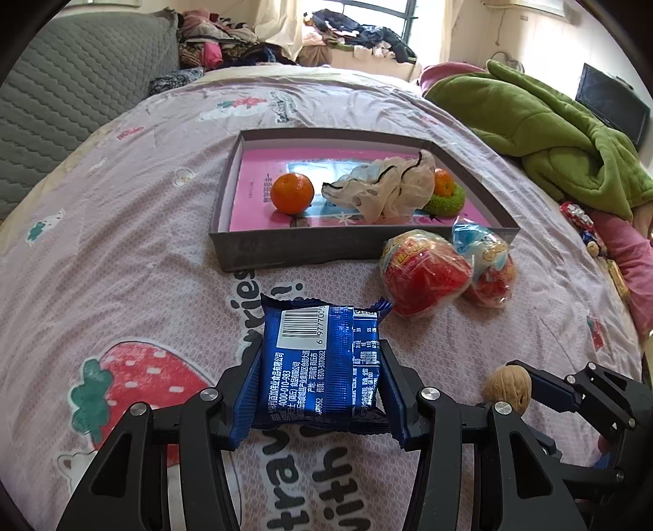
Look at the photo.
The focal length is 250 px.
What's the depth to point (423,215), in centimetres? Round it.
around 24 centimetres
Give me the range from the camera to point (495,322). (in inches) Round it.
around 7 inches
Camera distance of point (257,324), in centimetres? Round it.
around 15 centimetres
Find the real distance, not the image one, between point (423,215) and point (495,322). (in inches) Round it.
around 5 inches
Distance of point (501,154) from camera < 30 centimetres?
no
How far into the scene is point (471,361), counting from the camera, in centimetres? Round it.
around 14 centimetres
